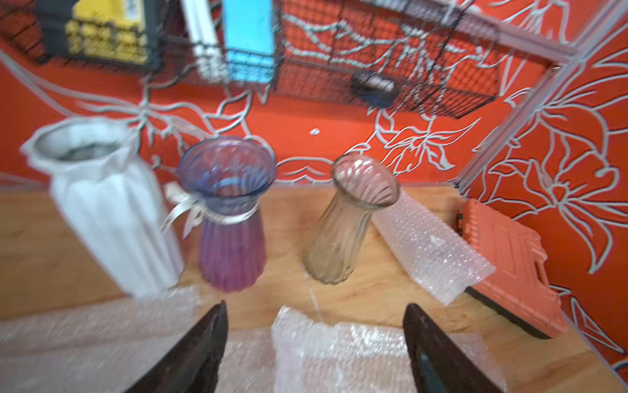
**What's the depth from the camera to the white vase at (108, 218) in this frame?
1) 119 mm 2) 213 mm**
2)

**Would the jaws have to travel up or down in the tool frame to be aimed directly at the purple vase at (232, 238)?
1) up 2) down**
2)

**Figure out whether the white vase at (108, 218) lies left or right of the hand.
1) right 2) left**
2)

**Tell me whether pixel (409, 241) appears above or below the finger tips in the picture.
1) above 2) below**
1)

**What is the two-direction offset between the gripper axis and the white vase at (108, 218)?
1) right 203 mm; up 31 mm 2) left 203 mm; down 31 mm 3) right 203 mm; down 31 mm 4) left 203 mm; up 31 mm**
2)

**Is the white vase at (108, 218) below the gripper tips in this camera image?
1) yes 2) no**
2)

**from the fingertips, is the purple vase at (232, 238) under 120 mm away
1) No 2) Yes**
1)

